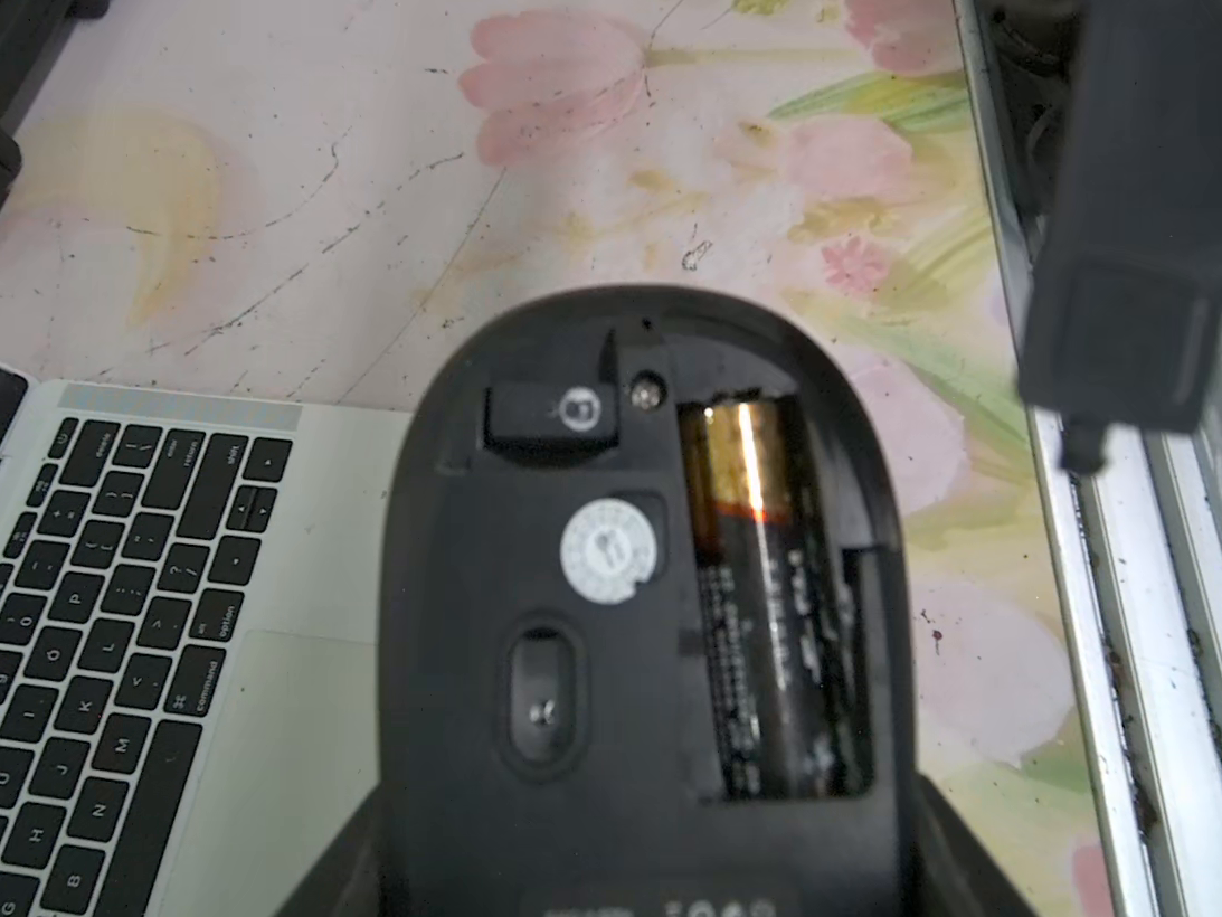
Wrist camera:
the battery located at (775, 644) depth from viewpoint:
81 millimeters
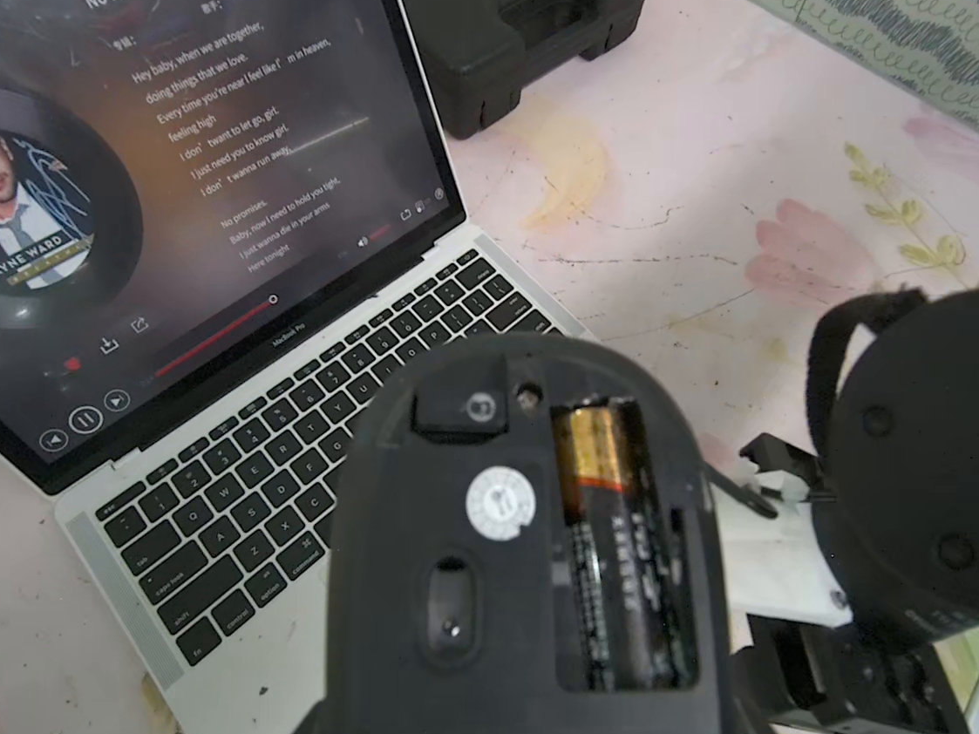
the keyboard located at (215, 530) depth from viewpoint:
320 millimeters
